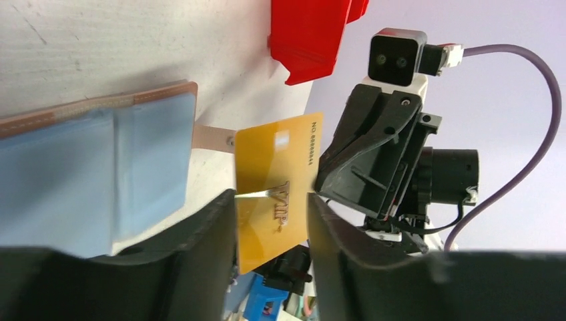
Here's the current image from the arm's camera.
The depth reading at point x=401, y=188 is 233 mm.
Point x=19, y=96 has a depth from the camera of 110 mm.
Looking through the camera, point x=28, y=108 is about 115 mm away.
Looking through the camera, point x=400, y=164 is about 227 mm away.
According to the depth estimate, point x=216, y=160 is 313 mm from the camera.
